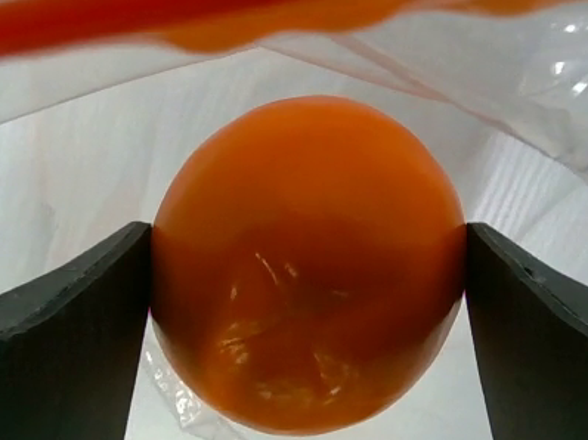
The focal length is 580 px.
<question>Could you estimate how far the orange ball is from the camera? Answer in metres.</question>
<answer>0.11 m</answer>
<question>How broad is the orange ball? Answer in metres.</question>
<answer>0.07 m</answer>
